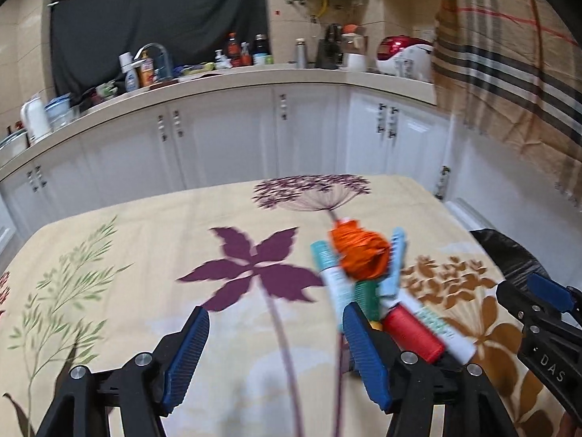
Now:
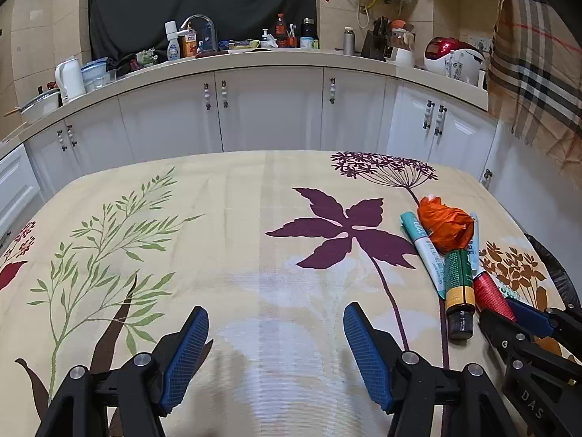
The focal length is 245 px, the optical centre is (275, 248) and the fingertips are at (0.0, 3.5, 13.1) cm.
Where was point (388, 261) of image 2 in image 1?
[287, 297]
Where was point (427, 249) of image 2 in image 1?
[333, 280]
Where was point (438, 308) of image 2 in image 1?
[335, 343]
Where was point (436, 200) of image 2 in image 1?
[352, 223]
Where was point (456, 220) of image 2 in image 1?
[370, 244]
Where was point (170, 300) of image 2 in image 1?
[103, 343]
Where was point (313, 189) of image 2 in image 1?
[227, 227]
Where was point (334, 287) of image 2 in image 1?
[227, 328]
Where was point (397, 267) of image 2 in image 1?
[295, 302]
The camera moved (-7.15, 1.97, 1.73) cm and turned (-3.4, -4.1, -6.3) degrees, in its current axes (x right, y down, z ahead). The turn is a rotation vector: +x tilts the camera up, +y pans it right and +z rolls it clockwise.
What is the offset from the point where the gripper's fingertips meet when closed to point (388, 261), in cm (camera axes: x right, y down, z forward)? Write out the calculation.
Match in image 1: (287, 297)
Lens distortion: too large to triangulate
Estimated depth ≈ 18.2 cm
Right of the camera ≈ 9.2 cm
Down from the camera ≈ 1.1 cm
From the fingertips = (right, down, depth) - fingertips = (9.2, 1.1, 18.2) - (0.0, 3.5, 13.1) = (9.2, -2.4, 5.1) cm
Between the fingers? no
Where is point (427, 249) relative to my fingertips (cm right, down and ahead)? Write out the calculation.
Match in image 1: (333, 280)
Lens distortion: too large to triangulate
Estimated depth ≈ 17.6 cm
Right of the camera ≈ 12.7 cm
Down from the camera ≈ 0.1 cm
From the fingertips = (right, down, depth) - fingertips = (12.7, 0.1, 17.6) - (0.0, 3.5, 13.1) = (12.7, -3.4, 4.5) cm
Between the fingers? no
